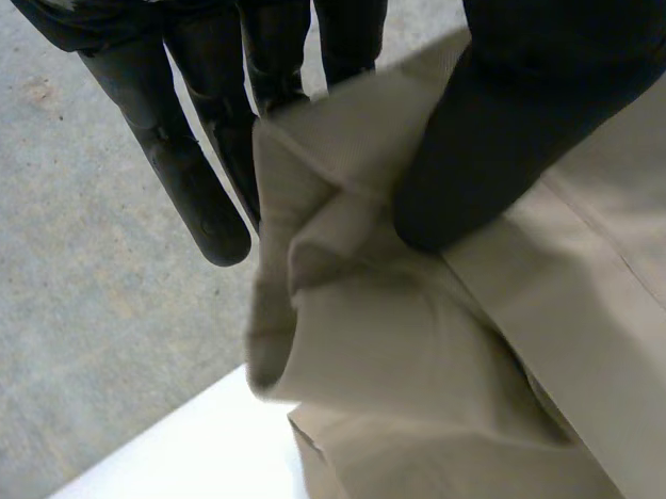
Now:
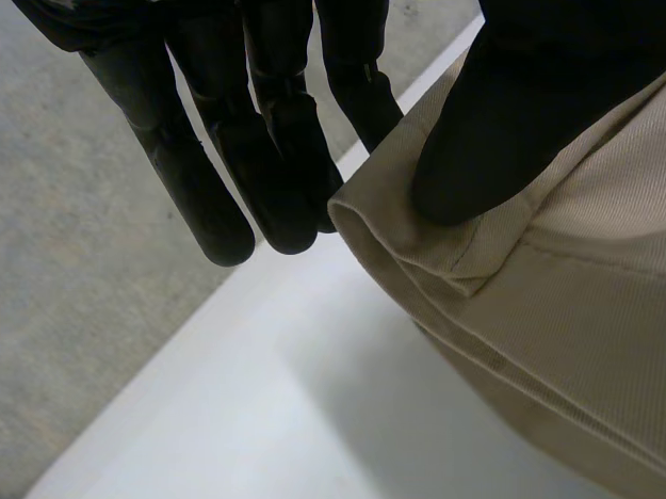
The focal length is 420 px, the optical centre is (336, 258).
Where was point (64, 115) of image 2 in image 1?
[156, 196]
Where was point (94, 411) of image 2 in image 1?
[105, 451]
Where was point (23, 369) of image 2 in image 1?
[60, 398]
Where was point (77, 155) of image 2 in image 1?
[156, 228]
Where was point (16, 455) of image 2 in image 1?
[29, 475]
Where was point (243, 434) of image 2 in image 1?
out of view
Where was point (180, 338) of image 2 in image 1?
[196, 404]
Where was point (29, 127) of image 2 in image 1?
[127, 200]
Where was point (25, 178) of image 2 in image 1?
[111, 240]
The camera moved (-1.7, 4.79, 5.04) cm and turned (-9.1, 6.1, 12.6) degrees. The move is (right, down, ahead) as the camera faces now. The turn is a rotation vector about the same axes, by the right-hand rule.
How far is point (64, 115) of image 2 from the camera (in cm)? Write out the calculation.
Match in image 1: (156, 196)
Lens distortion: small
Corrected for the turn = (156, 196) rotated by (9.1, -6.1, -12.6) degrees = (76, 171)
Disparity in y = 171 - 115 = 56 px
Pixels from centre = 171 - 258 = -87 px
Depth = (focal length · move down - pixels from centre · move ahead) / disparity = (420 · 4.79 - (-87) · 5.04) / 56 = (2011.8 - (-438.48)) / 56 = 2450.28 / 56 = 43.8 cm
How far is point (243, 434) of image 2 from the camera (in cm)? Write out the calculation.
Match in image 1: out of view, so can't triangulate
Estimated depth ≈ 23.4 cm
